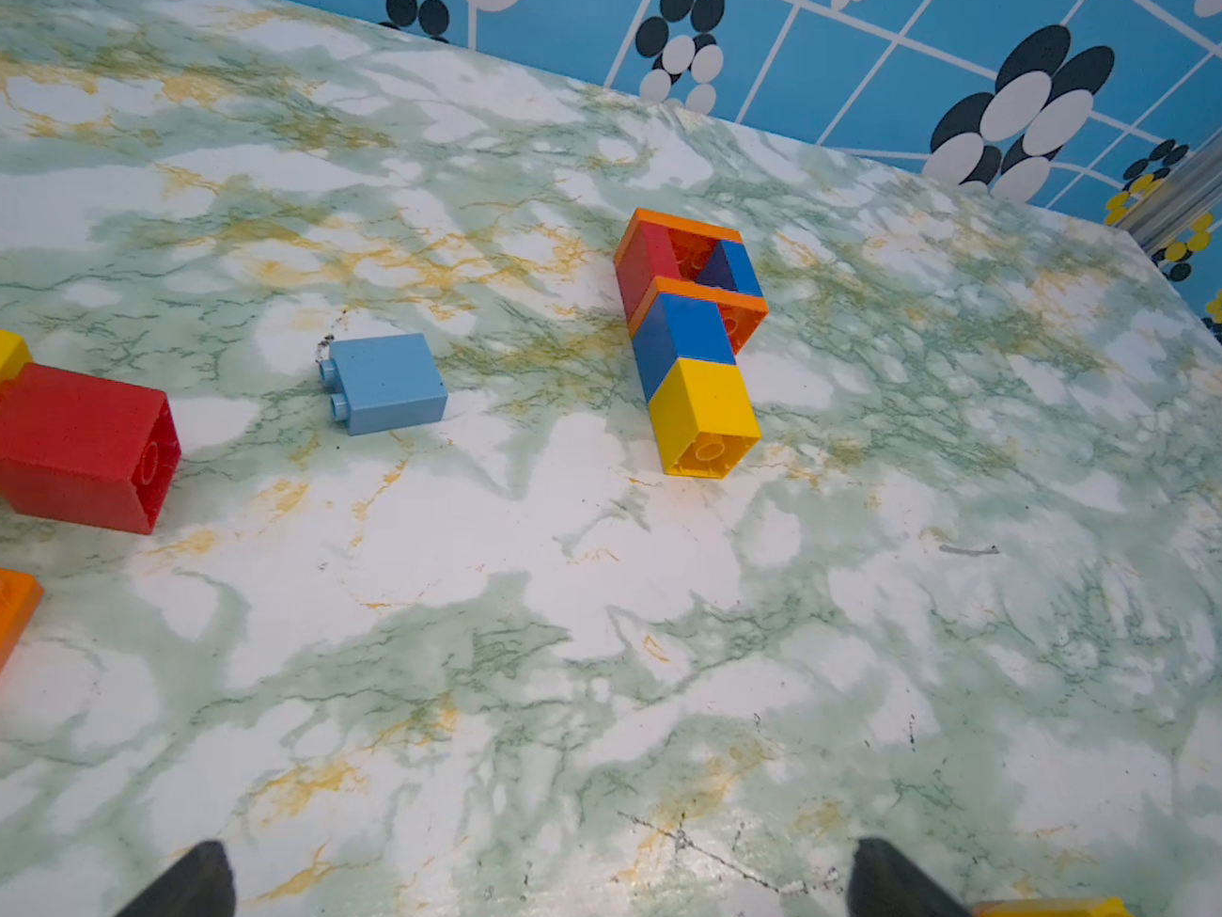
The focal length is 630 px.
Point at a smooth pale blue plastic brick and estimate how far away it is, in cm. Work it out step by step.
Location: (382, 379)
Edges: (328, 391), (439, 372)
Size in pixels = √((439 - 328)² + (391 - 372)²) = 113 px
Actual size ≈ 4.4 cm
Distance = focal length × actual size / size in pixels = 630 × 4.4 / 113 = 24.5 cm
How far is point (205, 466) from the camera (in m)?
0.23
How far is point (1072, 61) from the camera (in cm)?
54.5
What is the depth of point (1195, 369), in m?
0.55
